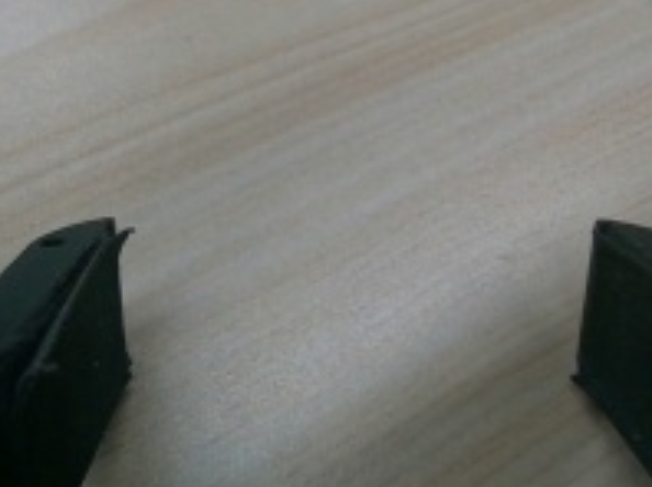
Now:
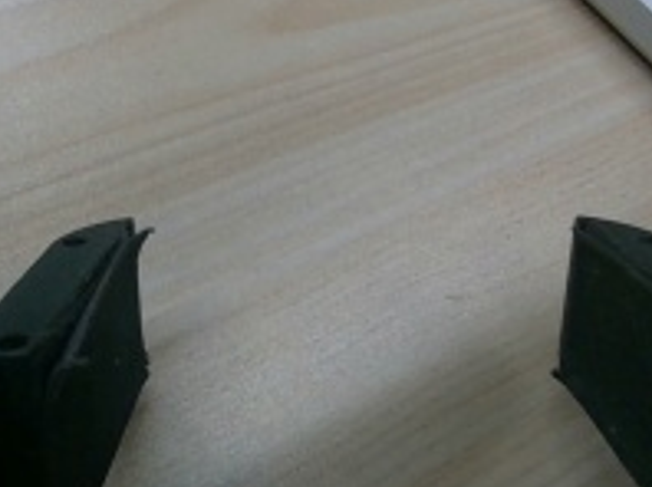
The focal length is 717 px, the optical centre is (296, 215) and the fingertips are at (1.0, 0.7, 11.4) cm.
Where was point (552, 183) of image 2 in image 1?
[606, 132]
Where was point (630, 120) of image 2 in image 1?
out of view
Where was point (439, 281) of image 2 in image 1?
[489, 241]
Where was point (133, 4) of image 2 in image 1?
out of view
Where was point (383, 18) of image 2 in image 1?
out of view
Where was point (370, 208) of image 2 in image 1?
[413, 168]
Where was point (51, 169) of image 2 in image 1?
[82, 142]
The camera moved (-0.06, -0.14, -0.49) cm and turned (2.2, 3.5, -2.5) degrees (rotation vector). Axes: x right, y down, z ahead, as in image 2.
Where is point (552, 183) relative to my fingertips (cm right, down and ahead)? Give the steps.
Match in image 1: (606, 132)
Lens distortion: small
With the camera's turn undone = (606, 132) rotated by (-2.2, -3.5, 2.5) degrees = (557, 174)
Disparity in y = 174 - 183 = -9 px, too small to triangulate
Estimated depth ≈ 13.5 cm
Right of the camera = (x - centre x) × depth / focal length = (552 - 296) × 13.5 / 717 = 4.8 cm
Down from the camera = (y - centre y) × depth / focal length = (183 - 215) × 13.5 / 717 = -0.6 cm
From the fingertips = (right, down, depth) - fingertips = (4.8, -0.6, 13.5) - (1.0, 0.7, 11.4) = (3.8, -1.3, 2.1) cm
Would closing now pinch that exact spot? no
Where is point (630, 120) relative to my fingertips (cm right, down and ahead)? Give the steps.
Match in image 1: out of view, so can't triangulate
Estimated depth ≈ 14.6 cm
Right of the camera = (x - centre x) × depth / focal length = (630 - 296) × 14.6 / 717 = 6.8 cm
Down from the camera = (y - centre y) × depth / focal length = (120 - 215) × 14.6 / 717 = -1.9 cm
From the fingertips = (right, down, depth) - fingertips = (6.8, -1.9, 14.6) - (1.0, 0.7, 11.4) = (5.8, -2.6, 3.2) cm
Would closing now pinch that exact spot? no
